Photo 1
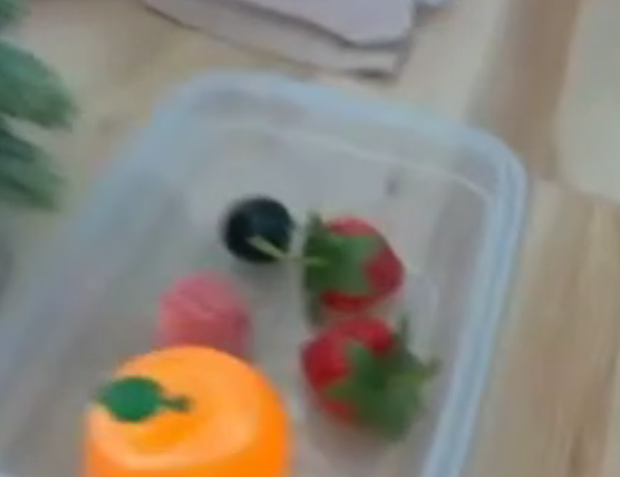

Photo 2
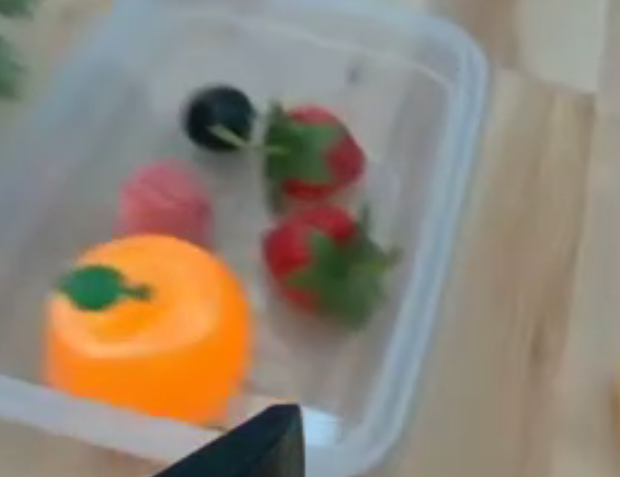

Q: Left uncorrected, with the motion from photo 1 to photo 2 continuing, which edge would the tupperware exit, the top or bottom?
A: Top
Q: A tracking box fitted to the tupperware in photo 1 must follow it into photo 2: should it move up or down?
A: Up
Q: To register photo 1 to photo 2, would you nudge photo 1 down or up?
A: Up
